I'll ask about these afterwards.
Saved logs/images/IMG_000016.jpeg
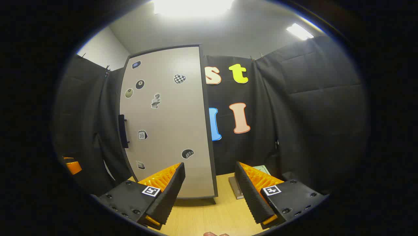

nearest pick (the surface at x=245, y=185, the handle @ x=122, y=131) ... The surface at x=245, y=185
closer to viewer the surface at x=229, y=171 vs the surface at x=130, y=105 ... The surface at x=130, y=105
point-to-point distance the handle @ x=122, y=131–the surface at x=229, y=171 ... 106.9 cm
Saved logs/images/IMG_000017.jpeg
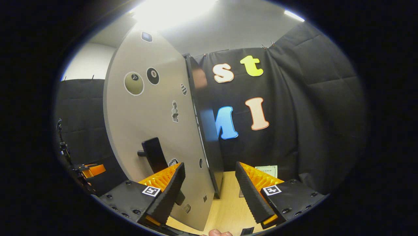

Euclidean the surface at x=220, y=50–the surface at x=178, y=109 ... 104.9 cm
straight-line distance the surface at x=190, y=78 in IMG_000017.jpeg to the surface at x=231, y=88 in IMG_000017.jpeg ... 55.5 cm
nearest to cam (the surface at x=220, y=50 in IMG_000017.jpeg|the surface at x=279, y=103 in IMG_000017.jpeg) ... The surface at x=279, y=103 in IMG_000017.jpeg
